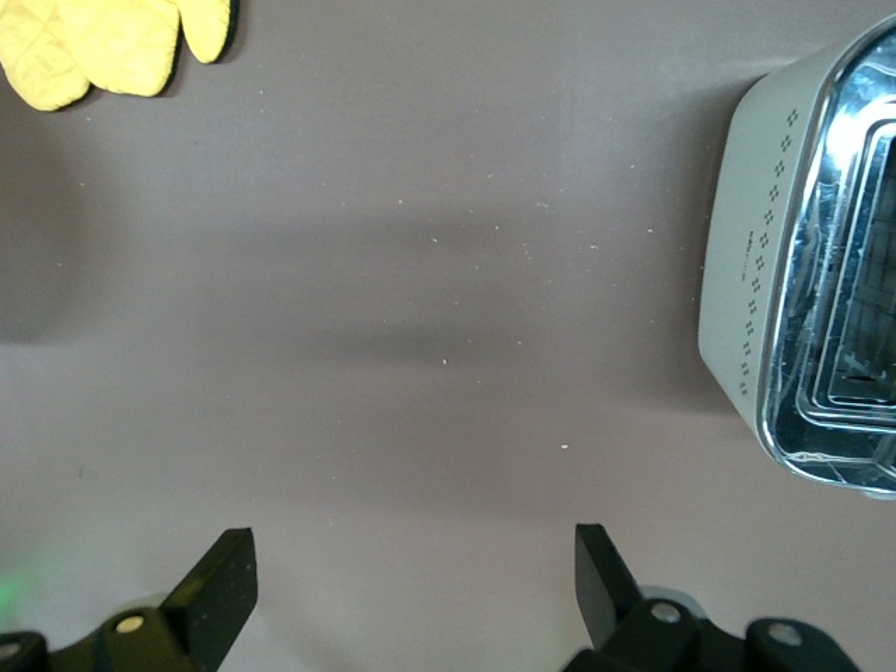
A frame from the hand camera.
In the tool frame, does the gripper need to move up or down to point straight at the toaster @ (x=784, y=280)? up
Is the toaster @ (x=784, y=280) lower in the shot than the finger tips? no
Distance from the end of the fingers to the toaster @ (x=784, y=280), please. around 241 mm
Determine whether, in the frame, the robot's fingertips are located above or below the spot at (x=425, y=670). above
